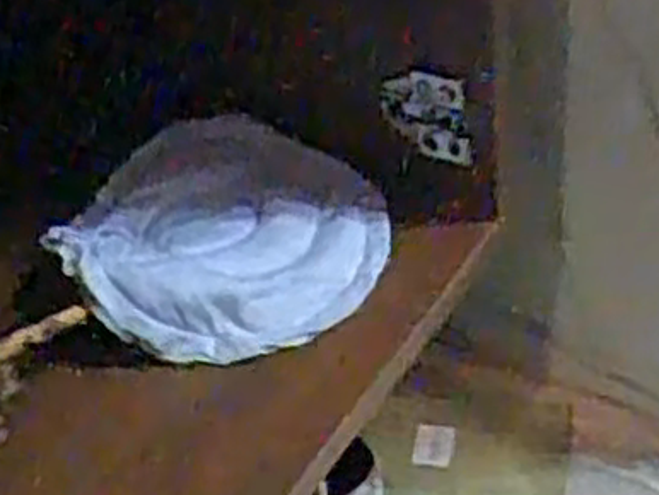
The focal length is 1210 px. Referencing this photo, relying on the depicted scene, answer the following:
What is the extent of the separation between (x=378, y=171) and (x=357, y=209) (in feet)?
0.080

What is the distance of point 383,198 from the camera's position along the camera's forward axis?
2.029 ft

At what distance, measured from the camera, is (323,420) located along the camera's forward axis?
0.669 metres

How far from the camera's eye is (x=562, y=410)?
0.799 metres

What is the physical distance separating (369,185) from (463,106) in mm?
66

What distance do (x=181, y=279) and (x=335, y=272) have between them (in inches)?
3.07

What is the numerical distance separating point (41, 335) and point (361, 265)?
15.7 centimetres

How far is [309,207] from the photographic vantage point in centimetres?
61.5

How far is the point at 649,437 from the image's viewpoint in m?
0.804

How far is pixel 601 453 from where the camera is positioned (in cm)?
80.0

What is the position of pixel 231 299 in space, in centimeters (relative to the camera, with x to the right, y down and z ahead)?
(-4.6, 2.5, 57.0)

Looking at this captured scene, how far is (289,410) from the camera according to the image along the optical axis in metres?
0.663

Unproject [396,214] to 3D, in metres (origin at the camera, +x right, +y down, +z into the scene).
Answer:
(0.035, -0.017, 0.628)

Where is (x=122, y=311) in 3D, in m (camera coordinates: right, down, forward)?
(-0.095, 0.030, 0.559)

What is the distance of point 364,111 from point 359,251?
7.1cm

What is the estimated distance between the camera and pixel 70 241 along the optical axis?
56.6 centimetres

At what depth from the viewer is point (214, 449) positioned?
0.643 metres

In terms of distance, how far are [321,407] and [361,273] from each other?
0.105 metres
